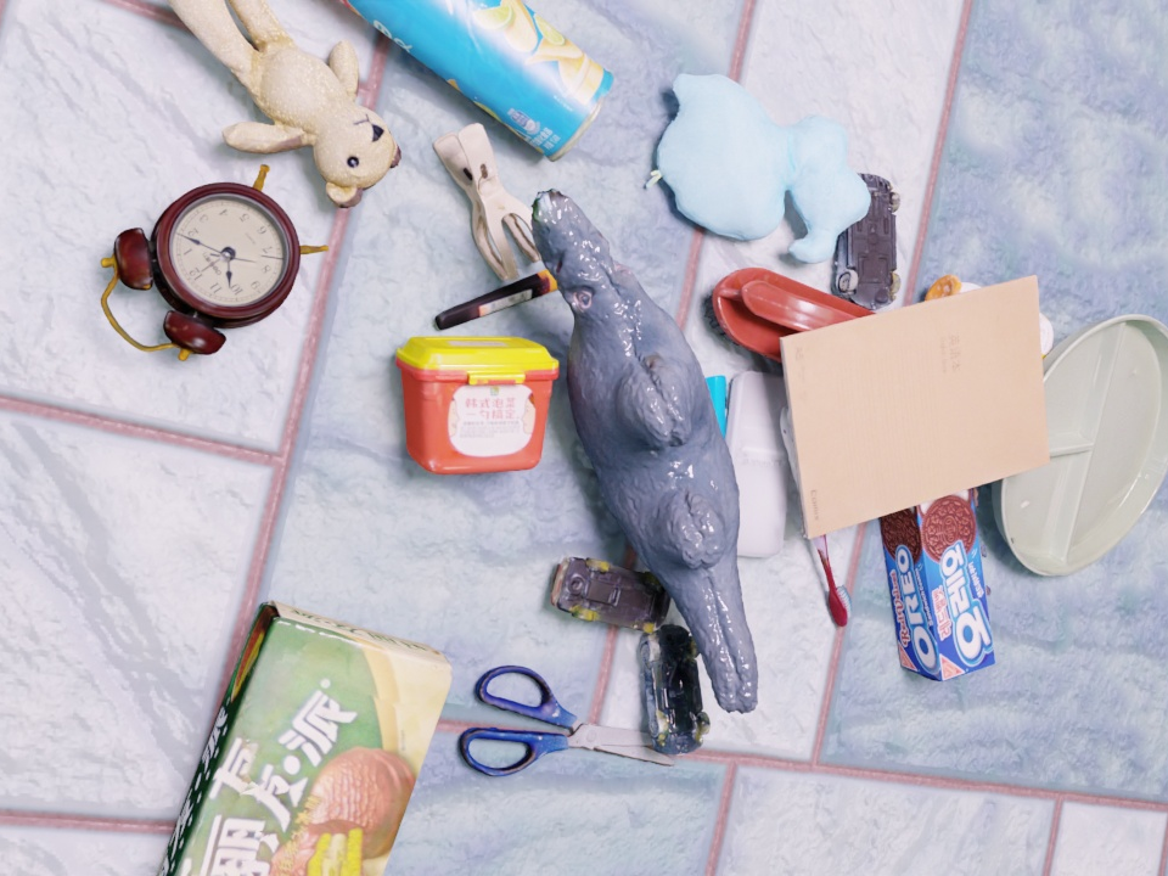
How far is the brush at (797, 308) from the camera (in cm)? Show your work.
Edges: (712, 295), (873, 313)
Physical span across the view ≈ 11.7 cm
Span in pixels = √((873 - 712)² + (313 - 295)²) = 162 px
Focal length ≈ 1120 px
Depth = focal length · physical span / span in pixels = 1120 · 11.7 / 162 = 80.9 cm
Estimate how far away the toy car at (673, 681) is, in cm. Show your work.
Edges: (661, 624), (684, 754)
Physical span across the view ≈ 9.3 cm
Span in pixels = √((684 - 661)² + (754 - 624)²) = 132 px
Depth = focal length · physical span / span in pixels = 1120 · 9.3 / 132 = 78.9 cm
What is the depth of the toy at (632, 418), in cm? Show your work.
Edges: (562, 193), (738, 713)
Physical span across the view ≈ 35.4 cm
Span in pixels = √((738 - 562)² + (713 - 193)²) = 549 px
Depth = focal length · physical span / span in pixels = 1120 · 35.4 / 549 = 72.2 cm
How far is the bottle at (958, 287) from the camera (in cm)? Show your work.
Edges: (933, 283), (1053, 339)
Physical span across the view ≈ 10.6 cm
Span in pixels = √((1053 - 933)² + (339 - 283)²) = 132 px
Depth = focal length · physical span / span in pixels = 1120 · 10.6 / 132 = 89.9 cm
